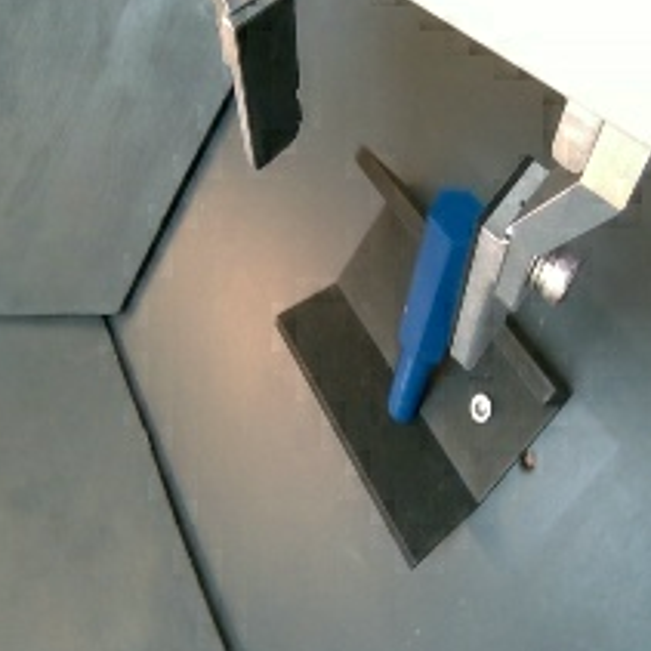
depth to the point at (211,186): 359 mm
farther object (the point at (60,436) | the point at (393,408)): the point at (60,436)
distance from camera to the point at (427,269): 175 mm
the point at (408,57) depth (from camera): 274 mm
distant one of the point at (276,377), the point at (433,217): the point at (276,377)
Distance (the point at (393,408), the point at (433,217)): 94 mm
